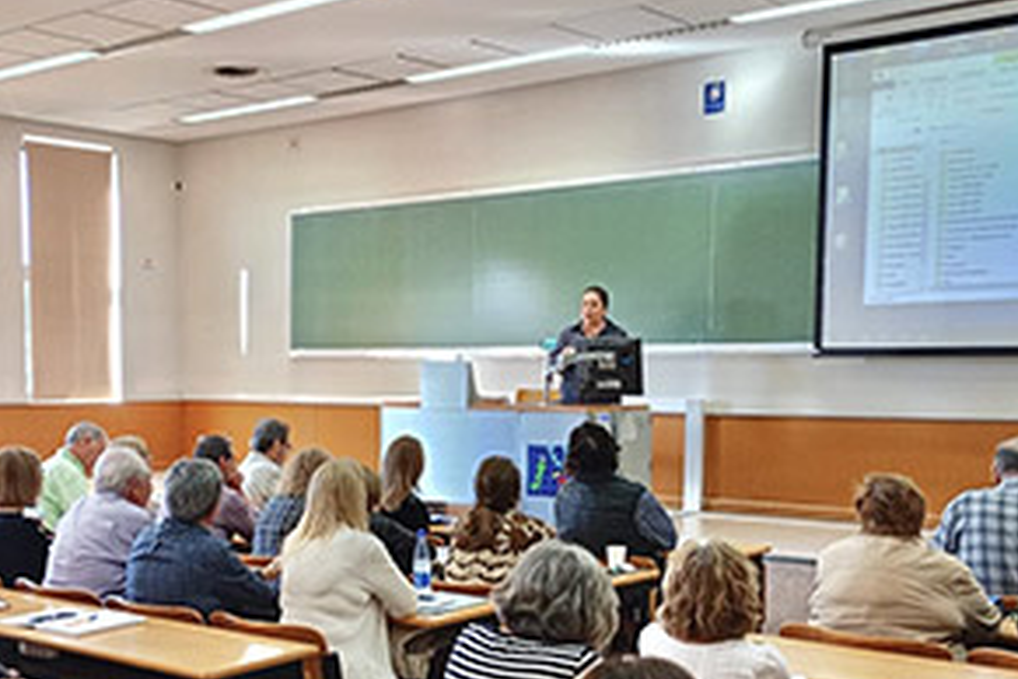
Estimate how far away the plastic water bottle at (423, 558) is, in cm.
528.5
